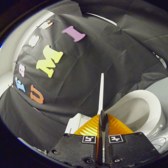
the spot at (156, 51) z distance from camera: 39.4 centimetres
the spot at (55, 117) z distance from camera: 125.5 centimetres
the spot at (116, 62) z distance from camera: 85.7 centimetres
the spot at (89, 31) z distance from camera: 71.3 centimetres
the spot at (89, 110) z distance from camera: 116.9 centimetres
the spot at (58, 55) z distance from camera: 86.4 centimetres
